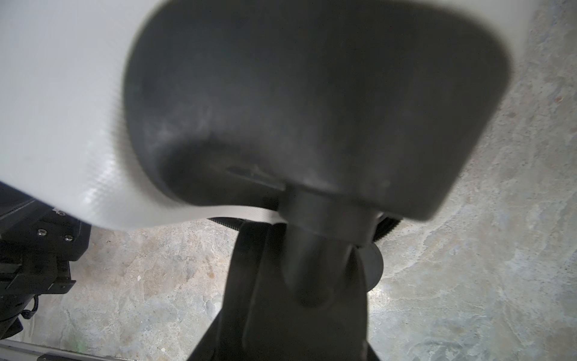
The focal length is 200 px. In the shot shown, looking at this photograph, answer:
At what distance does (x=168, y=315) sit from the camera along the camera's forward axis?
317 mm

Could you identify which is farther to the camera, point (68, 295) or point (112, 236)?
point (68, 295)

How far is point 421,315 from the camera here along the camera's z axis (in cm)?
21.5

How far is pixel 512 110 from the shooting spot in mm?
190

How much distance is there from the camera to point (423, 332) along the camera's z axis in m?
0.215

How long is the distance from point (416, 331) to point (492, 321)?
0.068 metres

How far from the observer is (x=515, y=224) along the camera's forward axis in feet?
0.629

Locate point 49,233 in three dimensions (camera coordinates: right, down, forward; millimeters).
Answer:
(-235, 37, 207)

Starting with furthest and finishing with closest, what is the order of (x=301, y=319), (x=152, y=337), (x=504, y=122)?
(x=152, y=337), (x=504, y=122), (x=301, y=319)

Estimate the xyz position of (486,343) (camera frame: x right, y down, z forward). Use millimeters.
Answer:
(207, 137, 199)

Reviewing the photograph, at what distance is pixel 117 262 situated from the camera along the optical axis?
1.140ft

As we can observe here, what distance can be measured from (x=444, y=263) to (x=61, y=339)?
66.4 cm

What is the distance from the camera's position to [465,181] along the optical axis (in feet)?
0.664

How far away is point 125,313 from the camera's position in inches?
13.56

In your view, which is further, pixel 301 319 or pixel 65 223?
pixel 65 223

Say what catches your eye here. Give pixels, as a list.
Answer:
- black wheel housing (312,109)

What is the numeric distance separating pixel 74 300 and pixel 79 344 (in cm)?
7.8

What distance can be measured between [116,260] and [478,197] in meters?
0.510
